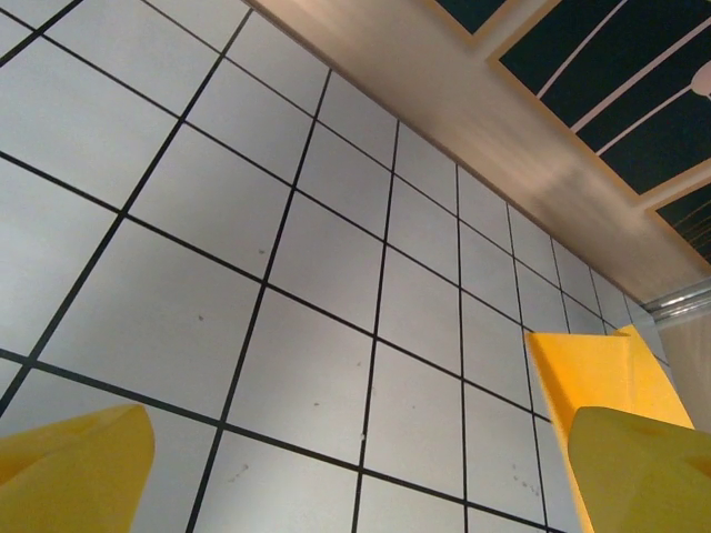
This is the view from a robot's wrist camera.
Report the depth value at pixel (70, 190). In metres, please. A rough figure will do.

approximately 0.26 metres

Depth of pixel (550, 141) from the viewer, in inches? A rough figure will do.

approximately 22 inches

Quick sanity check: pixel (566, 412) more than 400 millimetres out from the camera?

no

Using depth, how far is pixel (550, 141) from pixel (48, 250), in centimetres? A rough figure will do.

approximately 56 centimetres

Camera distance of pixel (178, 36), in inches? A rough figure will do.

approximately 14 inches

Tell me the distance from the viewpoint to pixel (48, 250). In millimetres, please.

approximately 234 millimetres

